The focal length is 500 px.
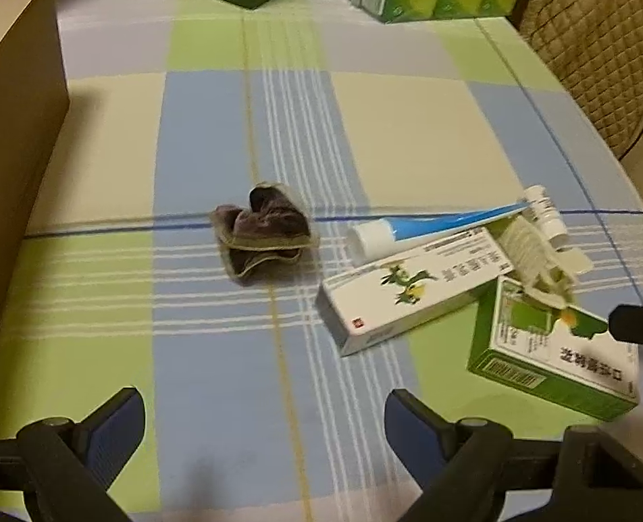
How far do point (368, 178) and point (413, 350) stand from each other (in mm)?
139

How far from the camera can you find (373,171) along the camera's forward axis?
0.37 metres

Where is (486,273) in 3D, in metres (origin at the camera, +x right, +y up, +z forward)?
(0.104, -0.007, 0.304)

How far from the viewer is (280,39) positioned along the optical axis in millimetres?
462

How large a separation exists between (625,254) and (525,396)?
0.19m

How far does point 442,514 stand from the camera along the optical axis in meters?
0.07

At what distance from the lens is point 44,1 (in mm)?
263

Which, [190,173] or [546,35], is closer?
[190,173]

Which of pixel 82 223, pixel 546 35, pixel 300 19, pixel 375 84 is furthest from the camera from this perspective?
pixel 546 35

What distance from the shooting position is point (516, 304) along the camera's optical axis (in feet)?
0.94

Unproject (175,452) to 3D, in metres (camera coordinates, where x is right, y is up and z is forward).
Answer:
(-0.071, -0.096, 0.231)

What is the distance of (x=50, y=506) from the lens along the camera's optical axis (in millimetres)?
64

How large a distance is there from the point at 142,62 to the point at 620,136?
3.037 ft

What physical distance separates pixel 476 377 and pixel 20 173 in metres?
0.31

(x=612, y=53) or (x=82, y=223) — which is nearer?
(x=82, y=223)

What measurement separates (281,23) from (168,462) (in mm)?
433

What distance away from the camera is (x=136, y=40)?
42.5cm

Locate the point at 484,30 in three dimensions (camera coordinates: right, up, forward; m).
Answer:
(0.212, 0.290, 0.569)

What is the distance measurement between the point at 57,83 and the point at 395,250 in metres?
0.27

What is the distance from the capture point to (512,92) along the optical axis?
1.606 ft

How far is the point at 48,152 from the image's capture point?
0.32 m

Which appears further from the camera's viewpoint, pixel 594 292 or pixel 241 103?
pixel 241 103

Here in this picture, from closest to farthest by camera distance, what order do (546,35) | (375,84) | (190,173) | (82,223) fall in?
(82,223) < (190,173) < (375,84) < (546,35)
